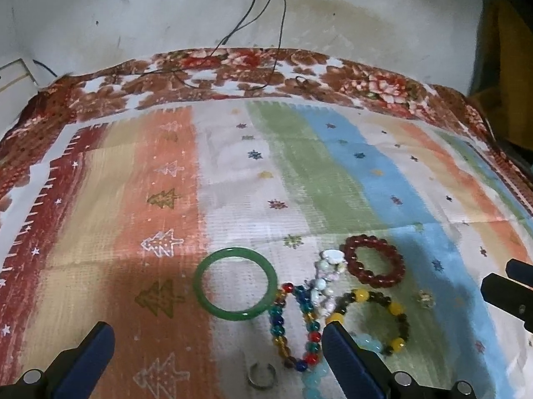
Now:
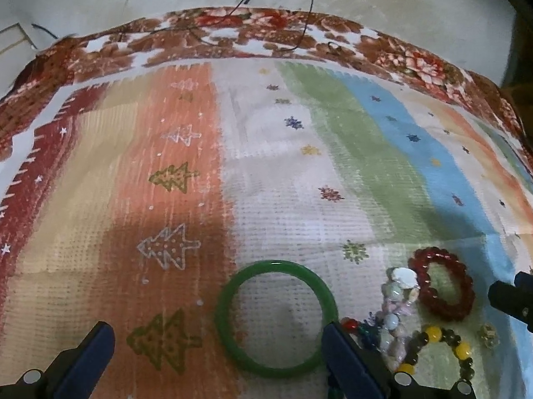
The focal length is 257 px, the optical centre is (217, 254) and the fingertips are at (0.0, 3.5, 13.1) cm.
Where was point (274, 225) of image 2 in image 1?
[233, 227]
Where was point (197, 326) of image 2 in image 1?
[181, 289]
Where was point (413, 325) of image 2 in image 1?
[343, 288]
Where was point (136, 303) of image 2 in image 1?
[140, 277]
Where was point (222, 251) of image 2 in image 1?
[198, 245]
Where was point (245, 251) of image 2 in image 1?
[214, 244]
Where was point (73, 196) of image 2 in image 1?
[89, 214]
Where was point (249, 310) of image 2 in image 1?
[216, 280]
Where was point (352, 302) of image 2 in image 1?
[290, 273]
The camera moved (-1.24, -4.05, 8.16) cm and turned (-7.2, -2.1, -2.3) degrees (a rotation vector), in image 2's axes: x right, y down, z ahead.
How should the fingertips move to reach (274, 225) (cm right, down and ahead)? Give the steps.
Match in image 1: (233, 227)
Lens distortion: small
Without the rotation = (233, 227) rotated by (7.2, 2.1, 2.3) degrees = (245, 194)
Parallax in y = 194 - 225 = -31 px
Pixels from centre = 194 - 254 = -60 px
Depth = (focal length × move down - pixels from centre × move ahead) / parallax = (257 × (-4.05) - (-60) × 8.16) / (-31) = (-1040.85 - (-489.6)) / (-31) = -551.25 / (-31) = 17.8 cm
Right of the camera = (x - centre x) × depth / focal length = (274 - 217) × 17.8 / 257 = 3.9 cm
Down from the camera = (y - centre y) × depth / focal length = (225 - 254) × 17.8 / 257 = -2.0 cm
Offset = (right, down, depth) - fingertips = (3.9, -2.0, 17.8) - (0.0, 3.5, 13.1) = (3.9, -5.5, 4.7) cm
Would closing now pinch that exact spot? no
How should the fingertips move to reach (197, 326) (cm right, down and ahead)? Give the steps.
Match in image 1: (181, 289)
Lens distortion: small
Without the rotation = (181, 289) rotated by (7.2, 2.1, 2.3) degrees = (190, 255)
Parallax in y = 255 - 326 = -71 px
Pixels from centre = 255 - 254 = 1 px
Depth = (focal length × move down - pixels from centre × move ahead) / parallax = (257 × (-4.05) - 1 × 8.16) / (-71) = (-1040.85 - 8.16) / (-71) = -1049.01 / (-71) = 14.8 cm
Right of the camera ≈ -1.2 cm
Down from the camera ≈ 4.3 cm
Offset = (right, down, depth) - fingertips = (-1.2, 4.3, 14.8) - (0.0, 3.5, 13.1) = (-1.2, 0.8, 1.7) cm
Would closing now pinch that exact spot? maybe
